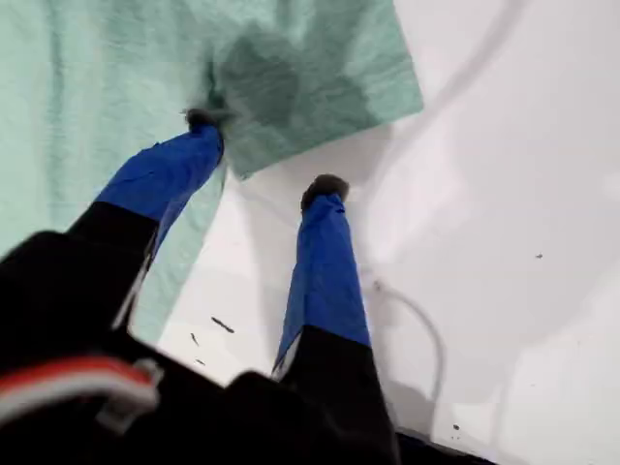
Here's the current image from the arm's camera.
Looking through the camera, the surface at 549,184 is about 192 mm away.
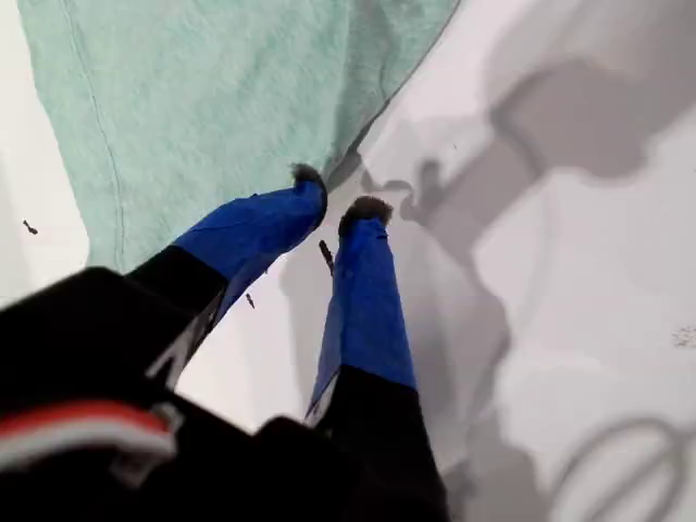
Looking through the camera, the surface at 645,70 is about 136 mm away.
